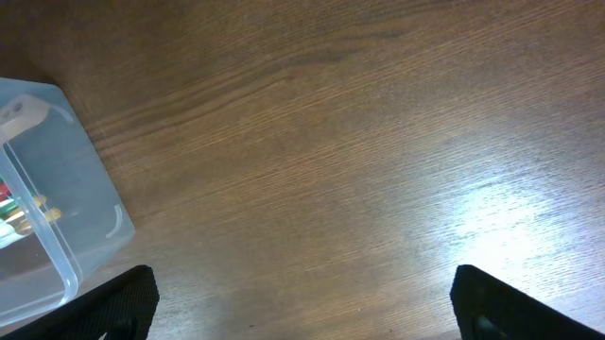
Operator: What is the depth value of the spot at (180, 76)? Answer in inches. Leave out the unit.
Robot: 11
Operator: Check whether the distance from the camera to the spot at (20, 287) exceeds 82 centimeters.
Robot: no
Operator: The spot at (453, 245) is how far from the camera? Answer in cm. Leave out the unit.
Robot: 30
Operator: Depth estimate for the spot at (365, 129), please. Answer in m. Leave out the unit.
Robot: 0.28
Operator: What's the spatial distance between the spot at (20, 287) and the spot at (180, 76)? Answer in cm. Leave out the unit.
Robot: 31
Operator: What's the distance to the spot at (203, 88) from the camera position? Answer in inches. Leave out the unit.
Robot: 11
